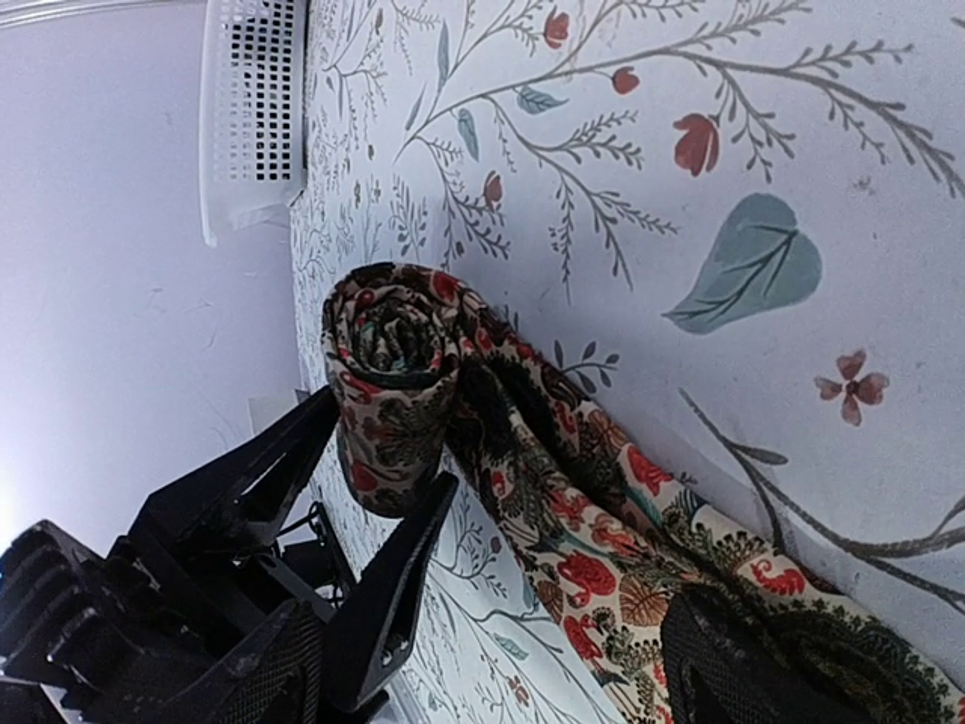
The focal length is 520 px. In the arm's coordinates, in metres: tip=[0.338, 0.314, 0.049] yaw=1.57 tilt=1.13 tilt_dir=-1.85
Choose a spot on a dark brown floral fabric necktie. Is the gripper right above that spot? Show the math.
Dark brown floral fabric necktie: at (430, 373)
Where the gripper would land: (606, 579)
Error right in the picture ~ -0.060 m
Error up in the picture ~ 0.038 m
Picture right, in the arm's axes = (cos(yaw), sin(yaw)) = (cos(1.57), sin(1.57)) = (0.001, 1.000)
Picture up, in the arm's axes = (-sin(yaw), cos(yaw)) = (-1.000, 0.001)
Move = error right * picture right + error up * picture up = -0.060 * (0.001, 1.000) + 0.038 * (-1.000, 0.001) = (-0.038, -0.060) m
Goal = tip + move = (0.338, 0.314) + (-0.038, -0.060) = (0.300, 0.254) m
Distance to move = sqrt((-0.038)**2 + (-0.060)**2) = 0.071 m
Lined up (within 0.02 m)? 0.071 >= 0.02, so no
